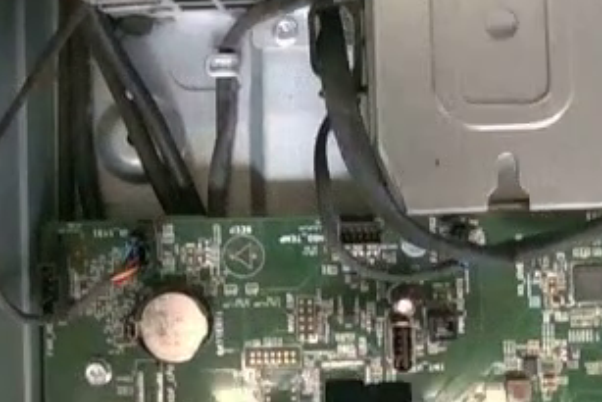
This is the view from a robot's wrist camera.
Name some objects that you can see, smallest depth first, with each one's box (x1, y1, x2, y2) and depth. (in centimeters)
black plastic connector: [339, 216, 384, 249], 22.7 cm
black cable: [314, 120, 459, 284], 22.7 cm
black cable: [84, 12, 204, 216], 23.9 cm
black cable: [55, 6, 86, 220], 24.0 cm
black cable: [59, 33, 104, 220], 24.3 cm

